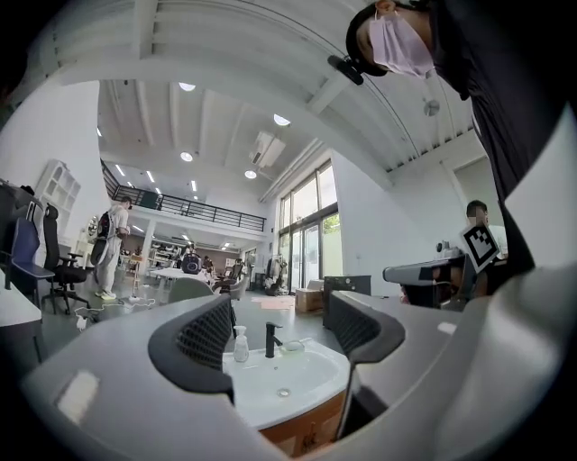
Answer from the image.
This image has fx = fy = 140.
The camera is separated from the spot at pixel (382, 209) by 225 cm.
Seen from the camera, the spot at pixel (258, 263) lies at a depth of 668 cm.
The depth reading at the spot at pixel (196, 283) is 83 cm.
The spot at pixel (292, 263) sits 501 cm from the camera.
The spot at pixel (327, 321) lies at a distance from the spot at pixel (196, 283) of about 200 cm.
